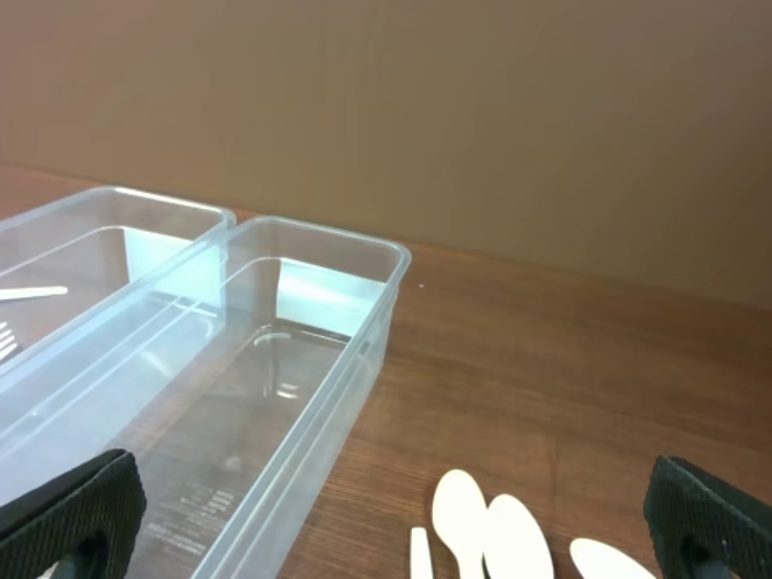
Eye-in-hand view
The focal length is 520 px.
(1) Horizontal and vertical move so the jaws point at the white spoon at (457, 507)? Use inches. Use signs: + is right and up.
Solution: +1.4, -6.8
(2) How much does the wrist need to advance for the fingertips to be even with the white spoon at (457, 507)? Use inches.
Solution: 6.0
